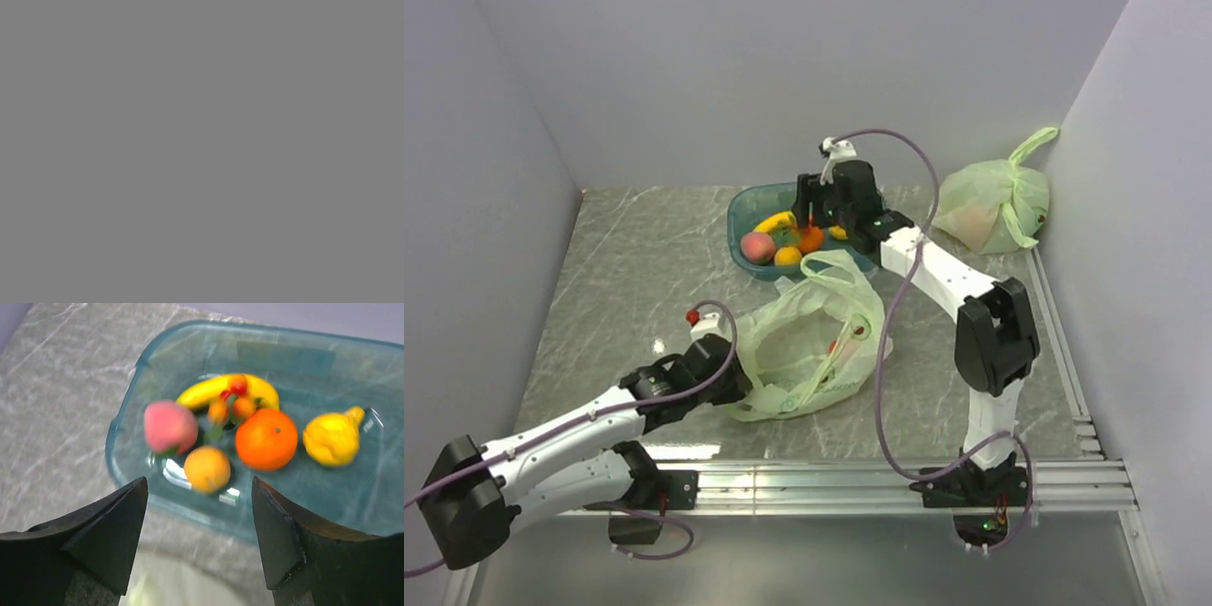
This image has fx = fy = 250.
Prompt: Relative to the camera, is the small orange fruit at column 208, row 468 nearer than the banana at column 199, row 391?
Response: Yes.

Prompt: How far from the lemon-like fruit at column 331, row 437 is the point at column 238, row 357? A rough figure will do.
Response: 17 cm.

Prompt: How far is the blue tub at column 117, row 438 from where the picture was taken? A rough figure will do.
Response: 31 cm.

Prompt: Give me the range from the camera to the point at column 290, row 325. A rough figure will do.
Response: 39 cm.

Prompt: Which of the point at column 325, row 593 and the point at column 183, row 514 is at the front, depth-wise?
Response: The point at column 325, row 593.

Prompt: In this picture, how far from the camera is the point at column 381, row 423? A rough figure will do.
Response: 33 cm.

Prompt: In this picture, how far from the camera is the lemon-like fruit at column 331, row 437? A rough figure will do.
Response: 28 cm.

